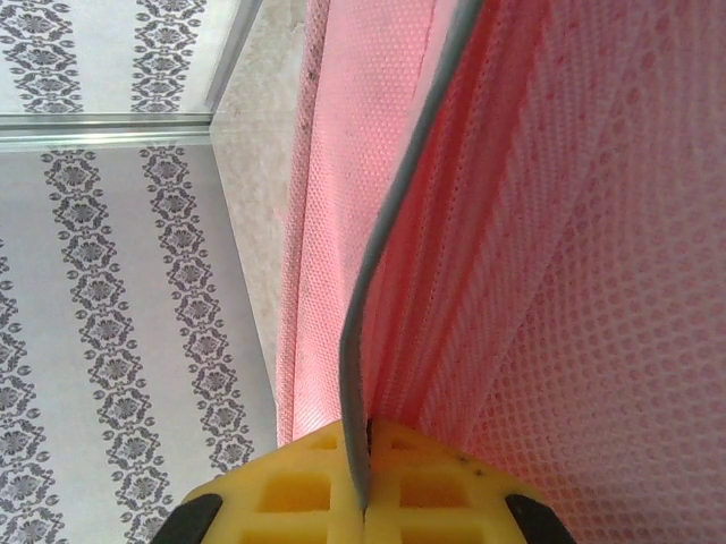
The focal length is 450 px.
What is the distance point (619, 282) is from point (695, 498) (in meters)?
0.038

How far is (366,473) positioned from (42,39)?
24.85 inches

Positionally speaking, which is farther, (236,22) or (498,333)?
(236,22)

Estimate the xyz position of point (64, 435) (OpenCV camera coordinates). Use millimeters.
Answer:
(-415, 221, 612)

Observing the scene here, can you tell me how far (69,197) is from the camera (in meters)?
0.661

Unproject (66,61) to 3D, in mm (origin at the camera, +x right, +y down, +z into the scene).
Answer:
(-362, -263, 538)

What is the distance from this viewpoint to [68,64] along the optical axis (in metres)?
0.544

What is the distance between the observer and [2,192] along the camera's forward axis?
2.040 feet

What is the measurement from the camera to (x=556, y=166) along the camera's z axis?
0.291ft

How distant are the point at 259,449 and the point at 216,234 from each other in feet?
1.207

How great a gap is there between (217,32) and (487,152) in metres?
0.574

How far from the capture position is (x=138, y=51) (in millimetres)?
550

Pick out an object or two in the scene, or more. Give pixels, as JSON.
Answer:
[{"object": "pink mesh fabric", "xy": [567, 283]}]

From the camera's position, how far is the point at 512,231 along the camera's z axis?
94mm

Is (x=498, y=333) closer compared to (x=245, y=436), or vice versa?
(x=498, y=333)

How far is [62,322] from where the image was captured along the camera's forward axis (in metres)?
0.633

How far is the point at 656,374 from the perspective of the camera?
7.8cm

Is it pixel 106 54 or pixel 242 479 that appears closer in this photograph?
pixel 242 479
